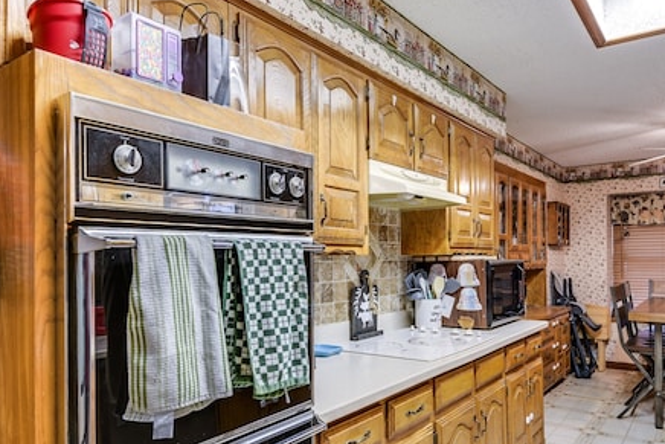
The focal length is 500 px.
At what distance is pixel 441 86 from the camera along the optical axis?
9.07ft

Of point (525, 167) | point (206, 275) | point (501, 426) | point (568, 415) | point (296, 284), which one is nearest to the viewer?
point (206, 275)

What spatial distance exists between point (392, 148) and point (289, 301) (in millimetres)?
1308

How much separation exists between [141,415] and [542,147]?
5066 mm

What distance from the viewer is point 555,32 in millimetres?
2564

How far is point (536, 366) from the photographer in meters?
2.84

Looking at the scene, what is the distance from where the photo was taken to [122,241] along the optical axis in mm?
880

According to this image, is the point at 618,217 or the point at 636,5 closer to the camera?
the point at 636,5

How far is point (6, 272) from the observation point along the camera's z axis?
901mm

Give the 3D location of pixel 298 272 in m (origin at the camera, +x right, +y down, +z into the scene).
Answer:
(-0.08, 0.13, 1.22)

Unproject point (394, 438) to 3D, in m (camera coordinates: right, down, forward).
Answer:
(0.21, 0.73, 1.63)

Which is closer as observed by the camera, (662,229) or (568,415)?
(568,415)

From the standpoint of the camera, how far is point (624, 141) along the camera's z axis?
4.77 m

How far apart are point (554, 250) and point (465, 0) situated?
444 cm

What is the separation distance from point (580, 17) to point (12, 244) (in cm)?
250

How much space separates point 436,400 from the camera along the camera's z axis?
1.86m

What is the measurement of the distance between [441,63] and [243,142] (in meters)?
1.96

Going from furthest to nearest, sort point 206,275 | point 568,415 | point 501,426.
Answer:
1. point 568,415
2. point 501,426
3. point 206,275

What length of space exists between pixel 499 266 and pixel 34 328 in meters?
2.61

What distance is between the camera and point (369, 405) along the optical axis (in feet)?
5.03

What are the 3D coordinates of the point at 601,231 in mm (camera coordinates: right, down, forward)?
(3276, 117, 5911)

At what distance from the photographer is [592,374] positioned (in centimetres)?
523
